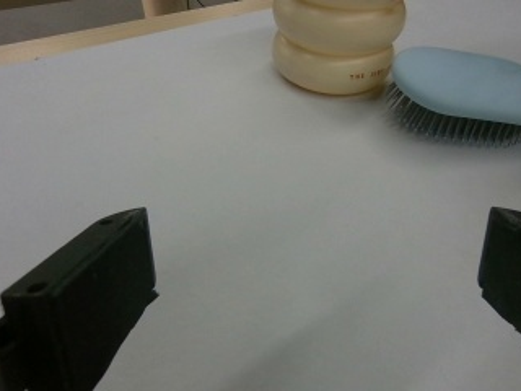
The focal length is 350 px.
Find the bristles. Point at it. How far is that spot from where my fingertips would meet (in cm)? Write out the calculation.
Where the fingertips would meet: pixel (320, 215), depth ~ 11.2 cm
Bristles: pixel (453, 127), depth ~ 26.0 cm
Ahead = object depth - fingertip depth = 26.0 - 11.2 = 14.8 cm
Right of the fingertips ~ 11.3 cm
Down from the fingertips ~ -5.6 cm
Distance = sqrt(ahead**2 + right**2 + down**2) = sqrt(14.8**2 + 11.3**2 + (-5.6)**2) = 19.4 cm
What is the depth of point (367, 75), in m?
0.264
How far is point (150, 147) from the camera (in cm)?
22.5
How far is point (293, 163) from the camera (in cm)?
22.3
